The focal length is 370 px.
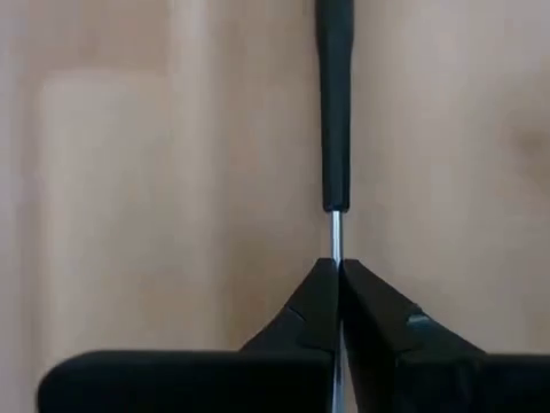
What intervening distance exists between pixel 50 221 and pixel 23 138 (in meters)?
0.03

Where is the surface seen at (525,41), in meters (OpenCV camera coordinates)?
(0.101, -0.066, 0.140)

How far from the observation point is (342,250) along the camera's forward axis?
4.73 inches

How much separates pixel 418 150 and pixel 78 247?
0.12m

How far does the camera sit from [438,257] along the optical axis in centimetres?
12.5

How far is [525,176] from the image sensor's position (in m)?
0.13

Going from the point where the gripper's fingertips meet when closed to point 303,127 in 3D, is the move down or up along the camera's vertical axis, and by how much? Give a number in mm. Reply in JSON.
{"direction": "up", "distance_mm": 47}

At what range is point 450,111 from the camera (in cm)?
13.4

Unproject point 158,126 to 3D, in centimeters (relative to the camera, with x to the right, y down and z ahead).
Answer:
(-3.9, -2.7, 12.8)

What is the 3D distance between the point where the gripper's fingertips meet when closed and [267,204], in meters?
0.03

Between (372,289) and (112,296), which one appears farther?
(112,296)

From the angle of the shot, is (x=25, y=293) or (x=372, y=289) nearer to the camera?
(x=372, y=289)

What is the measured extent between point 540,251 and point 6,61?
7.74 inches

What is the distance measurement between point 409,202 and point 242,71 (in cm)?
7.5

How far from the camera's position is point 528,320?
12.2 cm

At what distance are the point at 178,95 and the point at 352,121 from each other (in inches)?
2.42

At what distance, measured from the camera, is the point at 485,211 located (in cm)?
12.8

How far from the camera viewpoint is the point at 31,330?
116mm

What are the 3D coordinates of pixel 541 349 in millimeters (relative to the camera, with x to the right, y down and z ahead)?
(93, 50, 121)

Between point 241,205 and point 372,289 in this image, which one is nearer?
point 372,289

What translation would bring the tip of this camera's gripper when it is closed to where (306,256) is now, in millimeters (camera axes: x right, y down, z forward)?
(-9, -2, 15)

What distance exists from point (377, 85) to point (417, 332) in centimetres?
9.9

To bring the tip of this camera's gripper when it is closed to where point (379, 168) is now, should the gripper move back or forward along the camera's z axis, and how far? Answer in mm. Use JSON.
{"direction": "forward", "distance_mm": 21}

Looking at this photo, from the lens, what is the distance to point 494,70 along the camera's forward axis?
0.14 metres

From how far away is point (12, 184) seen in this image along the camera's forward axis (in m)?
0.12
